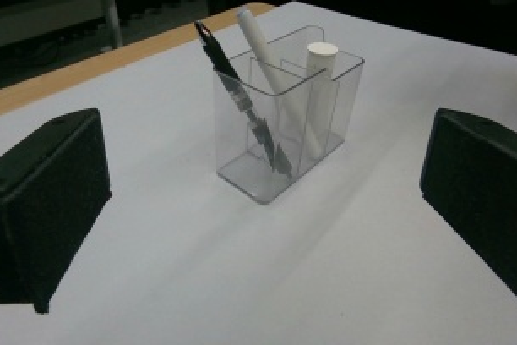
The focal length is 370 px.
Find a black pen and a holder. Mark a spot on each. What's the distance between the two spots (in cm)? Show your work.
Black pen: pixel (279, 161), depth ≈ 27.6 cm
Holder: pixel (296, 112), depth ≈ 26.2 cm
Offset across the image ≈ 3.7 cm
Depth offset = 27.6 − 26.2 = 1.4 cm
Total distance = √(offset across the image² + depth offset²) = √(3.7² + 1.4²) = 4.0 cm
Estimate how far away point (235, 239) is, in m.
0.271
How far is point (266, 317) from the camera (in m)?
0.224
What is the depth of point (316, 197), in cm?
30.6
